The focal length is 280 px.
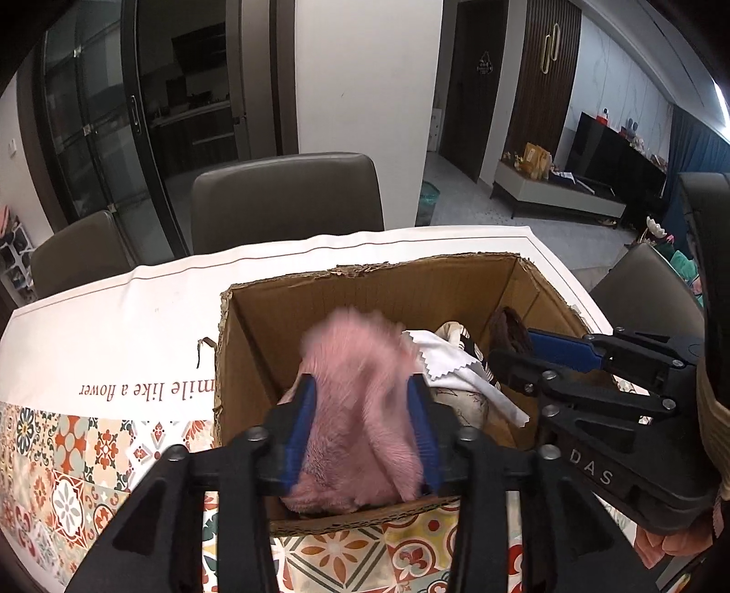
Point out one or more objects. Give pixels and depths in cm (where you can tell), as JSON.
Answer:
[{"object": "pink fluffy cloth", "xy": [361, 402]}, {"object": "patterned tablecloth", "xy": [69, 456]}, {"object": "open cardboard box", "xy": [365, 292], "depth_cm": 20.1}]

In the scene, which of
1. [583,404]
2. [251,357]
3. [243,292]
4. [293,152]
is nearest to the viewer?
[583,404]

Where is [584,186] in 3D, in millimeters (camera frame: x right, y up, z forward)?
(2251, 1256, 1962)

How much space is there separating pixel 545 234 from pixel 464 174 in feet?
3.86

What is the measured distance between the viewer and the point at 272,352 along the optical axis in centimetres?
22.7

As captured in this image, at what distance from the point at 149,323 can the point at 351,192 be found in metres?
0.41

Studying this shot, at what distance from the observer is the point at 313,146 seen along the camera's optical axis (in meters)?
1.06

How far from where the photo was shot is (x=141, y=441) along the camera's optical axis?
0.22 m

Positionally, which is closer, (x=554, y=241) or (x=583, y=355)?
(x=583, y=355)

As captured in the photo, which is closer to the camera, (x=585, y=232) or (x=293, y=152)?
(x=293, y=152)

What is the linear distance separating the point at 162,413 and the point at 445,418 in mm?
316

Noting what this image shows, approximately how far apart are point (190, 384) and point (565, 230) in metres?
2.91

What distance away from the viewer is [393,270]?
0.19 metres

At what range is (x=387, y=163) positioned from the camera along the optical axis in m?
1.19

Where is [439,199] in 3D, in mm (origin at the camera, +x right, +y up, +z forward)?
(645, 924, 2152)

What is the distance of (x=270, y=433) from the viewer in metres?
0.08

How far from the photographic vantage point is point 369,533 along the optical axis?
0.19 m

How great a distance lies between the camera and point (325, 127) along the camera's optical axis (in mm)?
1002
